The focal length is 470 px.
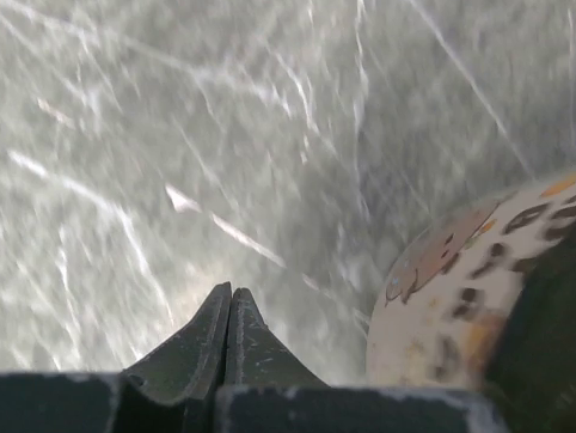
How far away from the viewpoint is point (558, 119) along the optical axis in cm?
33.8

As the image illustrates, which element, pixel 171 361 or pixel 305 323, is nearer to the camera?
pixel 171 361

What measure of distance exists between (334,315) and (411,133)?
136 mm

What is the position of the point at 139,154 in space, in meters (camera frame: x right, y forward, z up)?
(-0.104, 0.322, 0.043)

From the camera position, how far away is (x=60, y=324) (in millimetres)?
312

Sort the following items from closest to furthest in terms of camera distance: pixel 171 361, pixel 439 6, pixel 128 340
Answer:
pixel 171 361 < pixel 128 340 < pixel 439 6

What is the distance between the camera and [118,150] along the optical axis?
32.1cm

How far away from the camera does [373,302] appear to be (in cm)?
32.4

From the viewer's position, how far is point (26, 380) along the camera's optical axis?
0.032 meters

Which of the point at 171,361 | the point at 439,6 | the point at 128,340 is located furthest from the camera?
the point at 439,6

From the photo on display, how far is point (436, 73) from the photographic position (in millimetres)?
336

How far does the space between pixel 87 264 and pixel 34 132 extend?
3.99 inches

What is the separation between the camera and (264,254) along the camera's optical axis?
1.057 feet

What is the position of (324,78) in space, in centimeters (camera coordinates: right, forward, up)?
(2.5, 33.2, 9.5)

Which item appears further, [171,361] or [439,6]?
[439,6]

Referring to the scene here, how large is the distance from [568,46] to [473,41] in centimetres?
6.5

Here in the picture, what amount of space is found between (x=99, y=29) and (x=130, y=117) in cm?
6.7

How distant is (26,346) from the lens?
0.310m

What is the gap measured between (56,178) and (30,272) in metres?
0.068

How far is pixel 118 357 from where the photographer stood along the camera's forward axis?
31.3 cm

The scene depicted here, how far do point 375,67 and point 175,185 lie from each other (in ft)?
0.530

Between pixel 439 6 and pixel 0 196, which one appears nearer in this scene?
pixel 0 196

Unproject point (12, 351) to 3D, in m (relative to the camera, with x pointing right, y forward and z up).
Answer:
(-0.194, 0.309, -0.094)
